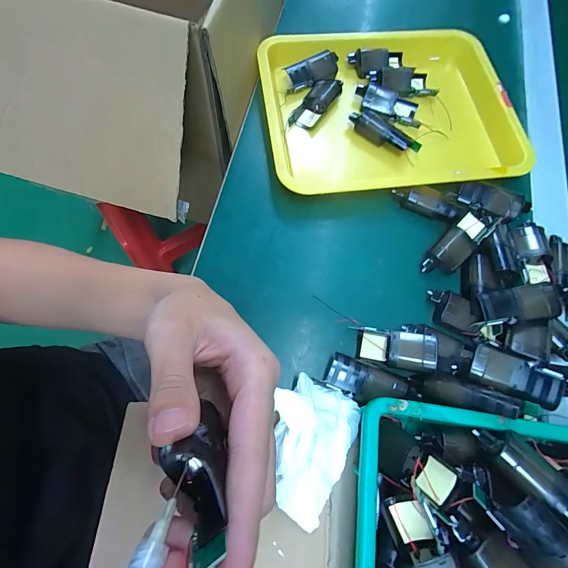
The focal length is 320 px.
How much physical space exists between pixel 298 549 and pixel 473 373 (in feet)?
0.734

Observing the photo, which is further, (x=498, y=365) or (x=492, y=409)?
(x=498, y=365)

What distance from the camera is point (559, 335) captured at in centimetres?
33.9

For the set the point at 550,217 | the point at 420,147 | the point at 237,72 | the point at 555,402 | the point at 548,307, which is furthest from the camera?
the point at 550,217

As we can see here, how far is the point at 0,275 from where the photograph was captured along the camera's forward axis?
0.838ft

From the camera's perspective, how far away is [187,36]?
0.943 feet

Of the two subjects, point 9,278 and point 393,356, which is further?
point 393,356

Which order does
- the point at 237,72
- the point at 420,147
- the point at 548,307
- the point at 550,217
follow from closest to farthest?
the point at 548,307 → the point at 237,72 → the point at 420,147 → the point at 550,217

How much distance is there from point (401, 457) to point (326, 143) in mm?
383

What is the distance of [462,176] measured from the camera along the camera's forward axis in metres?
0.392

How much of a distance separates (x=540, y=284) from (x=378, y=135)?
0.257 m

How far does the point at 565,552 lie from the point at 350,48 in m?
0.577

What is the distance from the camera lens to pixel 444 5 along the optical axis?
2.011 feet

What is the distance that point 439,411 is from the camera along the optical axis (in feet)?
0.875

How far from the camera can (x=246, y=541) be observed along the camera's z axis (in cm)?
10.1

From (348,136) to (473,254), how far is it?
22.5 cm

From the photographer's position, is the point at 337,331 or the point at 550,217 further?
the point at 550,217

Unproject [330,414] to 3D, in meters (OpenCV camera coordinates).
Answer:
(0.043, 0.121, 0.297)

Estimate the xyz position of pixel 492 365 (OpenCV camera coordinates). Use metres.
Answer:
(0.198, 0.077, 0.305)

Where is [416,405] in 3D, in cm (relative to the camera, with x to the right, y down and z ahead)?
(11.0, 10.1, 26.7)

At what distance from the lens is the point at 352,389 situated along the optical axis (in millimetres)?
317

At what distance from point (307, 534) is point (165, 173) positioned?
0.378 m

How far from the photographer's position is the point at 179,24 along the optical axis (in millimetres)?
283
